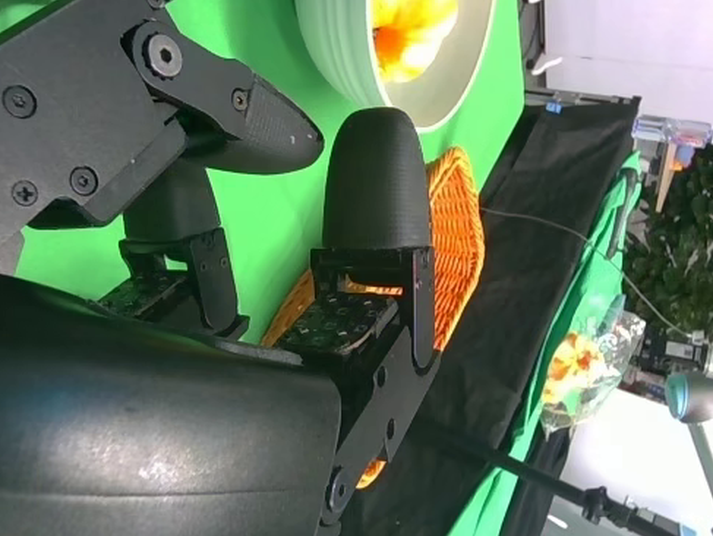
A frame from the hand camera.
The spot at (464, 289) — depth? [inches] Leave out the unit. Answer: 23.9
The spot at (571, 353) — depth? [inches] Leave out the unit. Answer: 40.7
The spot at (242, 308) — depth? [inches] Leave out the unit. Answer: 17.2
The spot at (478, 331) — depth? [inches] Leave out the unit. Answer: 42.0
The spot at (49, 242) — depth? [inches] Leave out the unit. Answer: 11.5
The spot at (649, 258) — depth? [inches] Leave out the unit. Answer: 153.2
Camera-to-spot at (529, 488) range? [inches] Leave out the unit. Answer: 45.6
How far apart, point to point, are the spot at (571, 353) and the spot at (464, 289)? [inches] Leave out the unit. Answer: 20.6
